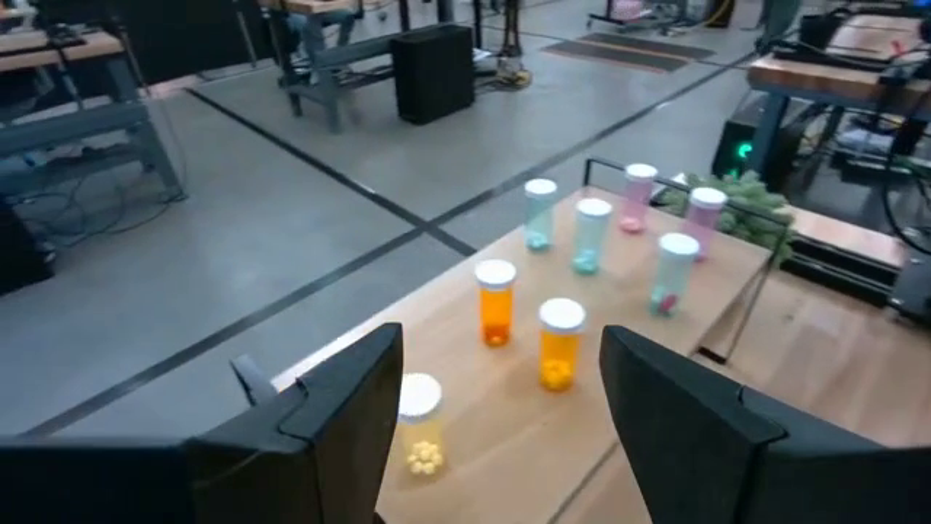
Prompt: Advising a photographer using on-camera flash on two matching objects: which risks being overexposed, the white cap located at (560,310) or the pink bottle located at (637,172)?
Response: The white cap

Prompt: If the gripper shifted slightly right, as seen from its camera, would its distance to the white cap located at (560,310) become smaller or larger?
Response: Smaller

